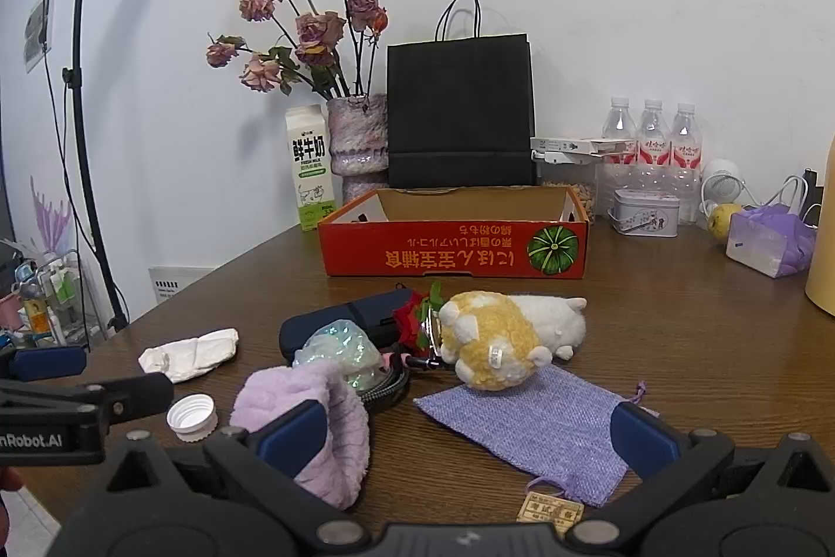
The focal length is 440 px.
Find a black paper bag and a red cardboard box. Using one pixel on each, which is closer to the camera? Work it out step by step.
Black paper bag: at (461, 98), depth ~ 67.9 cm
Red cardboard box: at (522, 231), depth ~ 49.2 cm
Comparison: 49.2 < 67.9
Closer to the camera: red cardboard box
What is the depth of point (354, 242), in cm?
52.3
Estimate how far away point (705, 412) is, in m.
0.28
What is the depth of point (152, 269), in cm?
116.9
